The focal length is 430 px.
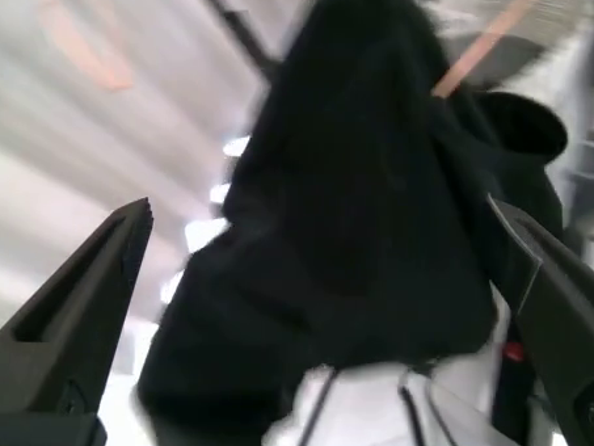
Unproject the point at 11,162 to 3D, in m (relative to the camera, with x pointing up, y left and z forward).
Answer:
(0.144, 0.671, 0.970)

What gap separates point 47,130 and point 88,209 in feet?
0.80

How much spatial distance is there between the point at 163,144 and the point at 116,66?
0.881 ft

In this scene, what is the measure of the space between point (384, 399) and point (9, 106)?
43.63 inches

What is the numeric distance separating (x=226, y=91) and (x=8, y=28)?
26.05 inches

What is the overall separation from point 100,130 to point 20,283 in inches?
17.56

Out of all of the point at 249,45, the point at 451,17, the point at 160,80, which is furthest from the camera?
the point at 160,80

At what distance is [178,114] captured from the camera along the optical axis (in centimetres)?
130.3

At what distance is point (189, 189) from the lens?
1427 millimetres

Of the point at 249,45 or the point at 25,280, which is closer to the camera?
the point at 249,45

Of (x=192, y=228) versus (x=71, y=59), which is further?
(x=192, y=228)

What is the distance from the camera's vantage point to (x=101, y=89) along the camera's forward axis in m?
1.09

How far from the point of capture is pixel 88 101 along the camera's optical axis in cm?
106.3

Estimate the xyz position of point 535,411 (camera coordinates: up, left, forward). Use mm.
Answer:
(-301, -381, 694)

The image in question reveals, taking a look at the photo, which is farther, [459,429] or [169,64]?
[169,64]

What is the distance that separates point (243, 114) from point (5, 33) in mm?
767

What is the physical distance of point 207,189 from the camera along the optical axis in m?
1.50

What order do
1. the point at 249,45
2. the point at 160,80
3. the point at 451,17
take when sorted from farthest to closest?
the point at 160,80
the point at 451,17
the point at 249,45

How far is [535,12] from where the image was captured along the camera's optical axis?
0.83m

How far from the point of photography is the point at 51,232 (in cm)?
109.8

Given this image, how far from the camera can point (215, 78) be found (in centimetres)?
138.0

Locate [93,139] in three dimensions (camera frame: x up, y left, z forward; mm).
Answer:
(221, 538, 1106)

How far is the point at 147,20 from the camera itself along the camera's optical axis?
44.56 inches
